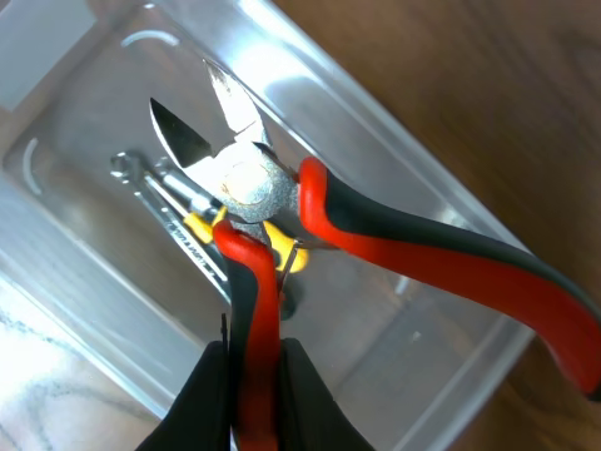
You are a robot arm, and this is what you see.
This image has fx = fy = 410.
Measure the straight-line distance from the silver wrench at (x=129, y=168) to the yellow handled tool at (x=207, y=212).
My estimate is 6.5 centimeters.
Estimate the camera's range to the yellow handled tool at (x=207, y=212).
It's roughly 27.9 centimeters from the lens.
